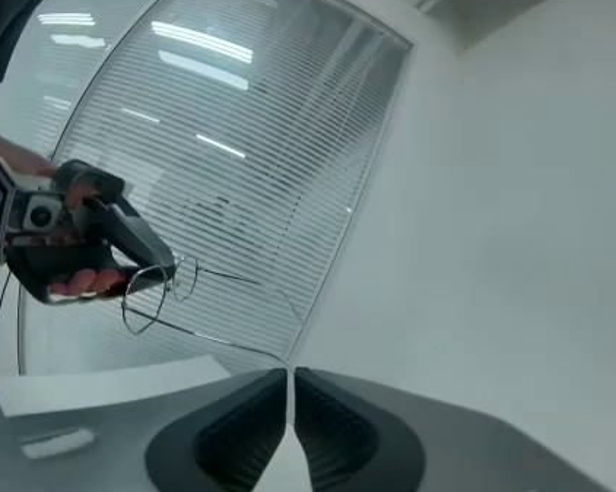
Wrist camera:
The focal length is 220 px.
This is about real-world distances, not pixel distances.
Pixel [316, 210] and pixel [377, 358] sit about 49.3 cm from each other.
Pixel [91, 307] and pixel [396, 124] differ in depth, and the closer of them is pixel [91, 307].
Looking through the camera, pixel [429, 191] is about 59.1 cm away.
The 3D distance between pixel [208, 418] and pixel [429, 191] comes to 69.1 cm.
The distance separating pixel [254, 351] and pixel [396, 124] is roughly 97.9 cm.
In this image, the depth of pixel [208, 418] is roughly 5.5 cm.
